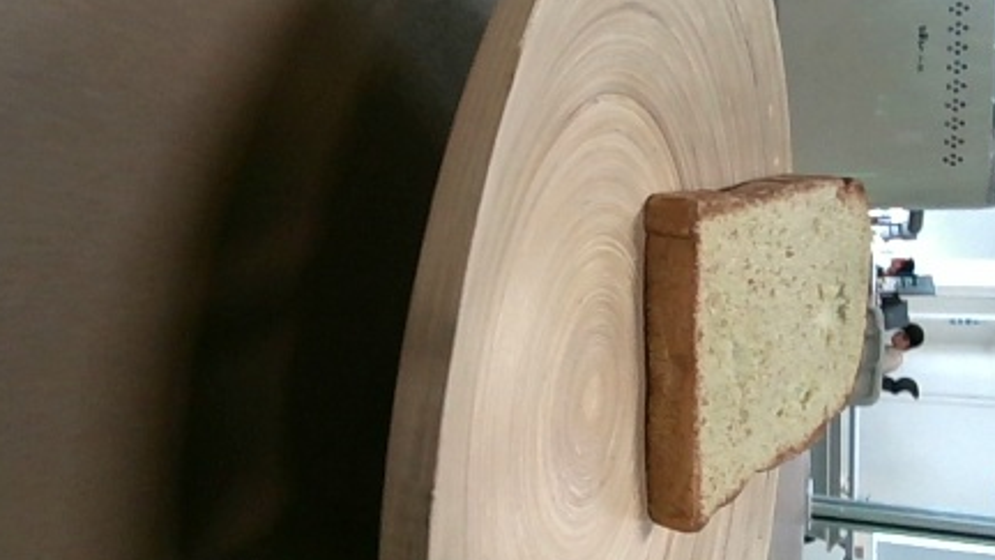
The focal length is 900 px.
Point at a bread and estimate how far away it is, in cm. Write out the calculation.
Location: (761, 263)
Edges: (757, 181), (759, 471)
Span in the image = sqrt((759 - 757)^2 + (471 - 181)^2) = 290 px
Physical span ≈ 10.4 cm
Distance = focal length * physical span / span in the image = 900 * 10.4 / 290 = 32.3 cm
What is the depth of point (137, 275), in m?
0.128
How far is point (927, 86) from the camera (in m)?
0.626
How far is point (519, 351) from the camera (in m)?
0.222
